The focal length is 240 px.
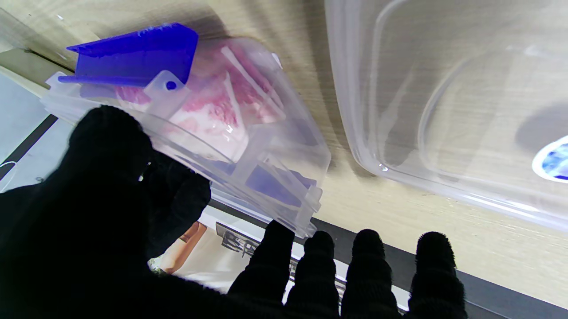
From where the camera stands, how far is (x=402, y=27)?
0.259ft

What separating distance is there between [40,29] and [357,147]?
0.33 meters

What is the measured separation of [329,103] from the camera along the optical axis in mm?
137

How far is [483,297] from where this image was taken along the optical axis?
13.54 inches

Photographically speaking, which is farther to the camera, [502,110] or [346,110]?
[346,110]

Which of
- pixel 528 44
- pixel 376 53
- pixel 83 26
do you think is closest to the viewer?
pixel 528 44

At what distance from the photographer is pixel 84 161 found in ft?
0.21

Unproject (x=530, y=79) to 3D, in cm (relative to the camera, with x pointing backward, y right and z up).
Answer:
(-7.7, 7.8, 2.6)

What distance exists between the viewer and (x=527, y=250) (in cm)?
19.8

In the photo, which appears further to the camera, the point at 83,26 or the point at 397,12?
the point at 83,26

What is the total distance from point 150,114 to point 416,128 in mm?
119

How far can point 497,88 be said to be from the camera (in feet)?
0.28

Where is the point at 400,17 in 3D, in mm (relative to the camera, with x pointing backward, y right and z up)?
(-76, 35, 45)

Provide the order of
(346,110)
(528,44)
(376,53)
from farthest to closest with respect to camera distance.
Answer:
(346,110) > (376,53) > (528,44)

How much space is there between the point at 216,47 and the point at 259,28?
2.3cm

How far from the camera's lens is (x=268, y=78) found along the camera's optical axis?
12.2 centimetres

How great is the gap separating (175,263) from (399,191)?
62.0 centimetres

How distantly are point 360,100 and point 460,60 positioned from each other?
4.6 centimetres

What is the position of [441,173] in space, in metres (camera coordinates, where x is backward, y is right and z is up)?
(-0.144, 0.089, -0.008)

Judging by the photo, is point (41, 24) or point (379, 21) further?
point (41, 24)

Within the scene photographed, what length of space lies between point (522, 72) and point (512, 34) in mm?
17

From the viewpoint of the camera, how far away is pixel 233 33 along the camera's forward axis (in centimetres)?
12.1

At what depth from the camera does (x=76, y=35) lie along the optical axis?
210 mm
